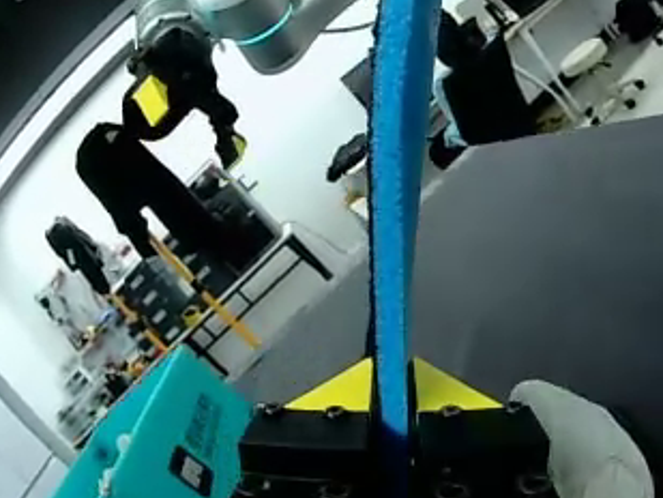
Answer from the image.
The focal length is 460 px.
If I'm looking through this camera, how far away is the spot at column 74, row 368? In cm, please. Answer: about 316.1 cm
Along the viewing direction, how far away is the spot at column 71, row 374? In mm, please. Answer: about 3116 mm
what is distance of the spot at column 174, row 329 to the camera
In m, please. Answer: about 2.786 m
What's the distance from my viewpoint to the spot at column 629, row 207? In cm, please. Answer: about 36.1 cm
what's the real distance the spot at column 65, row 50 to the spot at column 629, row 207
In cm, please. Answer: about 333.9 cm
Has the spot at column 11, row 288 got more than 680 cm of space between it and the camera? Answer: no
